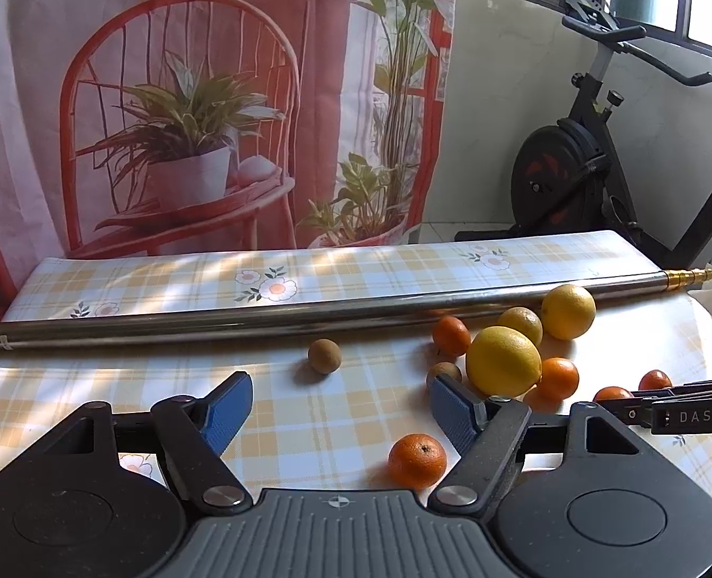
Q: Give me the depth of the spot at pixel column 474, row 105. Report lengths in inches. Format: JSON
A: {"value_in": 52.3}
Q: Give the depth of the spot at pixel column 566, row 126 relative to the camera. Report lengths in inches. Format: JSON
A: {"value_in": 43.7}
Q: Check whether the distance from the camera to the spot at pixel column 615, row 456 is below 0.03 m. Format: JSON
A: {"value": false}
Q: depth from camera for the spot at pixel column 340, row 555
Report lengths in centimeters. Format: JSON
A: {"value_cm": 4.7}
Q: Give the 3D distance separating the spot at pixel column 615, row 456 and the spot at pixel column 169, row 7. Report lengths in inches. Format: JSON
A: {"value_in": 23.7}
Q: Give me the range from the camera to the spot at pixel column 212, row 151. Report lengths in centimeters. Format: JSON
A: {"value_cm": 56.1}
